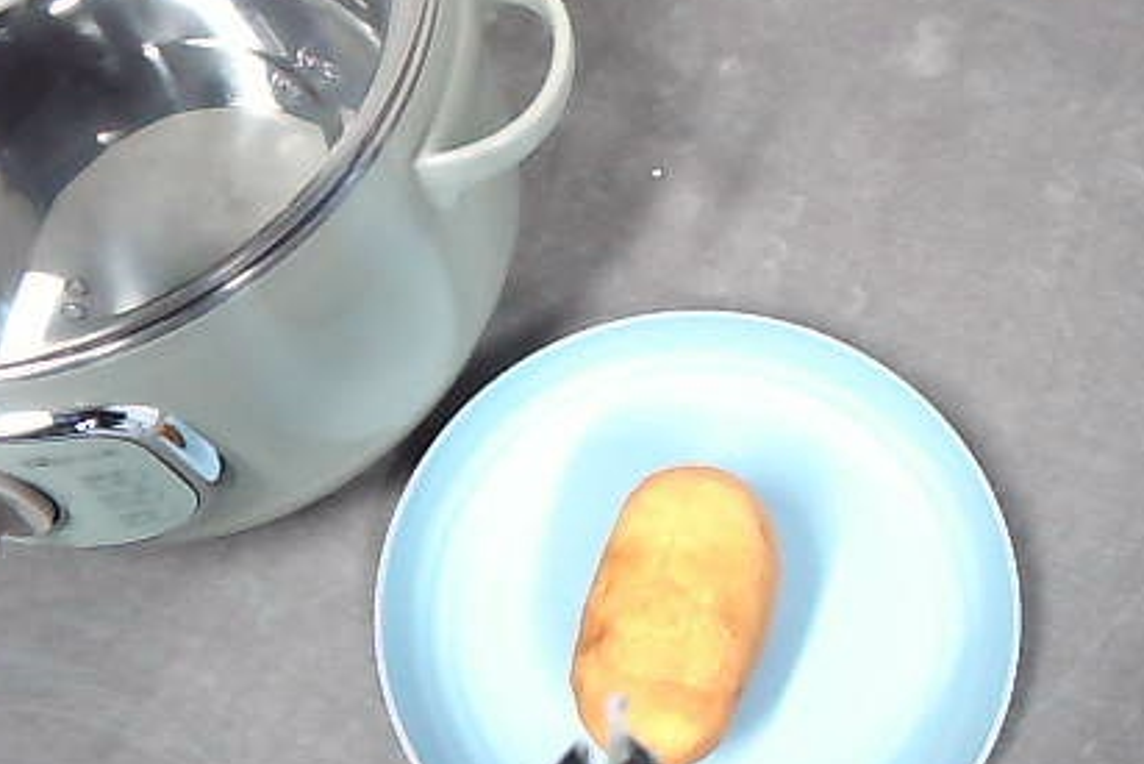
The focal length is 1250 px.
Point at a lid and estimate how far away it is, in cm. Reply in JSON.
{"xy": [4, 131], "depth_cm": 44.9}
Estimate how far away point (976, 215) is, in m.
0.457
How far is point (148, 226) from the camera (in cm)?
46.5
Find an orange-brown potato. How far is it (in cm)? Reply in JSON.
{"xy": [676, 620], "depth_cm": 35.5}
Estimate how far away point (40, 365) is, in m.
0.311
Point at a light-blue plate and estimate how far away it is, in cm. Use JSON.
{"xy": [873, 709], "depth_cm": 39.5}
